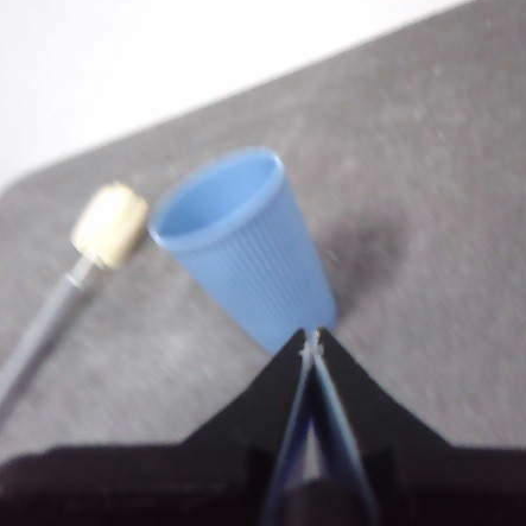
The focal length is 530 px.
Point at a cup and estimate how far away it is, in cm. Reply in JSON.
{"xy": [229, 223], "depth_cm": 27.0}
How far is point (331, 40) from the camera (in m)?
0.736
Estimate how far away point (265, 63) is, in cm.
77.3
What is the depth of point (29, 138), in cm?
92.7
